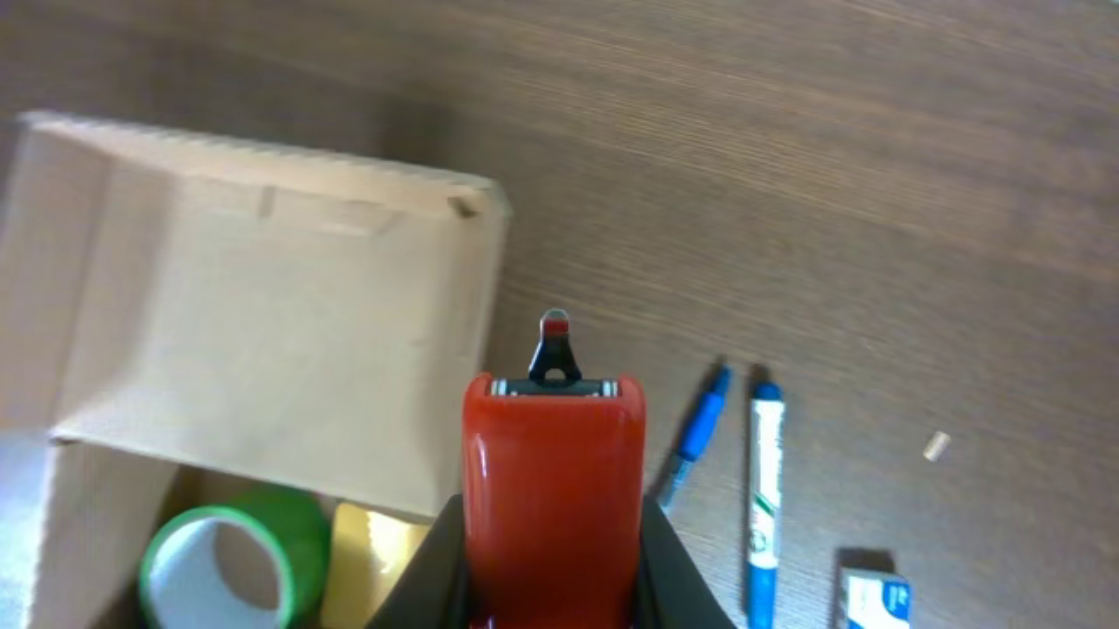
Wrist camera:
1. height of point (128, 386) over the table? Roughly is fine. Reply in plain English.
Relative to the table, the height of point (128, 386) is 10 centimeters.
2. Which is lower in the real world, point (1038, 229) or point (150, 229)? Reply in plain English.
Of point (1038, 229) and point (150, 229), point (1038, 229) is lower.
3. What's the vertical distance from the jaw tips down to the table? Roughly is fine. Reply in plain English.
To bring its tips level with the table, the hand must descend 24 centimeters.
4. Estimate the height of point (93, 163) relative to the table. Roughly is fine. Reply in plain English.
Measured up from the table, point (93, 163) is at 11 centimeters.
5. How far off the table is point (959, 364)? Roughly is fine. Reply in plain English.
Point (959, 364) is 0 centimeters above the table.
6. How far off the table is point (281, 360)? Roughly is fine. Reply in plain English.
Relative to the table, the height of point (281, 360) is 10 centimeters.
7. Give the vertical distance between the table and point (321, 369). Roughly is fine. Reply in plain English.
Measured up from the table, point (321, 369) is at 10 centimeters.
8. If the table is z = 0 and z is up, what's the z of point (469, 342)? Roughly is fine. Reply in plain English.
Measured up from the table, point (469, 342) is at 10 centimeters.
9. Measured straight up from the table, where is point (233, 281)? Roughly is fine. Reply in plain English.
Measured up from the table, point (233, 281) is at 10 centimeters.
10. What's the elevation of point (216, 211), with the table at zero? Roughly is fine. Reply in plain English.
Relative to the table, the height of point (216, 211) is 10 centimeters.
